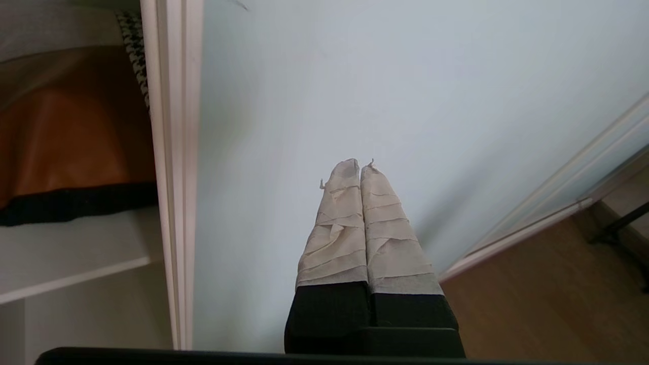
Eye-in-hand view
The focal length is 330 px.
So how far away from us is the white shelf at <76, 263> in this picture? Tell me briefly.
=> Maybe 15.9 inches.
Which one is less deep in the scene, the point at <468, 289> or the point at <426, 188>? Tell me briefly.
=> The point at <426, 188> is closer.
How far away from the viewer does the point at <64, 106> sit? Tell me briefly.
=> That's 15.5 inches.
